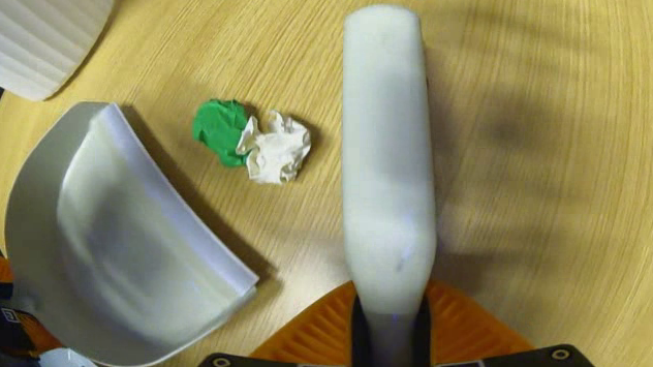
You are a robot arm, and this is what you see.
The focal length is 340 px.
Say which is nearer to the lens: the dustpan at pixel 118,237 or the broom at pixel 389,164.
Of the dustpan at pixel 118,237 and the broom at pixel 389,164, the camera is closer to the broom.
